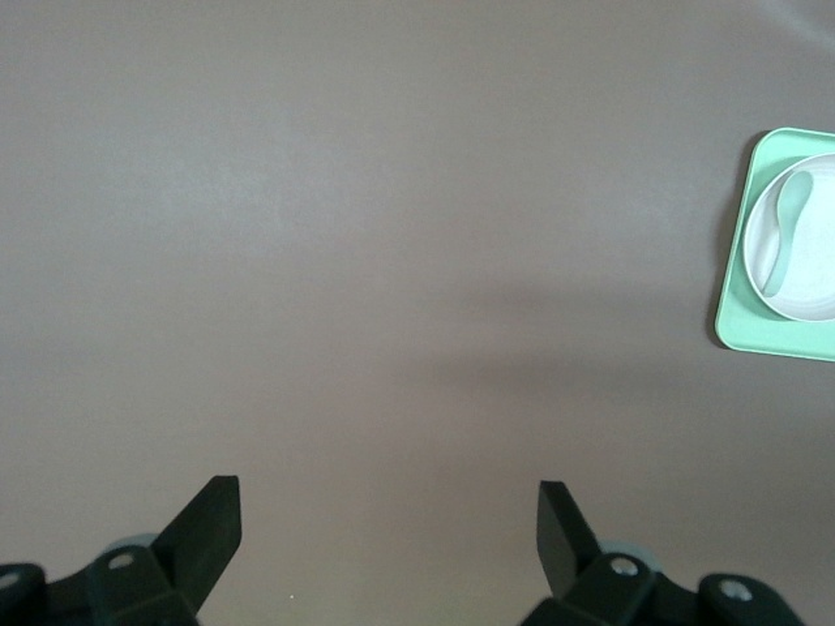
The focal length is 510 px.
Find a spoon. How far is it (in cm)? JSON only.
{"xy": [796, 192], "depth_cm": 60.2}
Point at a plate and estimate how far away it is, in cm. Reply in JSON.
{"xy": [804, 299], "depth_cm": 62.3}
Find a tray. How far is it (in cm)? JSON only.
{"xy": [749, 326], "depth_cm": 62.7}
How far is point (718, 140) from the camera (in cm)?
59.4
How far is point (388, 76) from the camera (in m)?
0.566
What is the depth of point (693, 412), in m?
0.641
